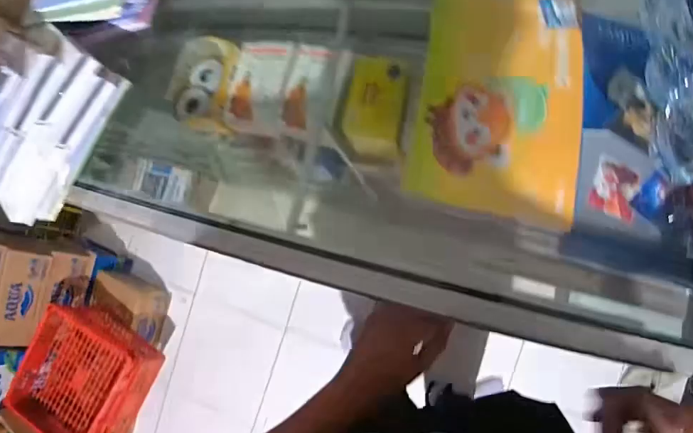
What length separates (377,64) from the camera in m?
0.61

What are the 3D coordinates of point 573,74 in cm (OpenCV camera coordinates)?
(27.7, -16.0, 44.9)

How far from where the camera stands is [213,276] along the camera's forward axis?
5.239 ft

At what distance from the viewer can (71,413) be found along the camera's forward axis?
1.30 metres

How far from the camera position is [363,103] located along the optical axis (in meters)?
0.61

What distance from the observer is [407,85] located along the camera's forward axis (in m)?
0.61

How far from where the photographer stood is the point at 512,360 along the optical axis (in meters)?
1.29

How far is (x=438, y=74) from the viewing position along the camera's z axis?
0.49 m

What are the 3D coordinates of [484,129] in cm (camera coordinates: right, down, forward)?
(15.8, -9.5, 46.8)

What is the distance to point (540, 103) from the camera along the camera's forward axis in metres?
0.46

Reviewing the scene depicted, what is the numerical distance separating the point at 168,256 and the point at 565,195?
1.60 meters

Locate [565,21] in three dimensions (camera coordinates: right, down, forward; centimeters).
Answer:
(28.6, -23.2, 45.5)

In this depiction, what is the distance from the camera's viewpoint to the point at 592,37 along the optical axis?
17.48 inches
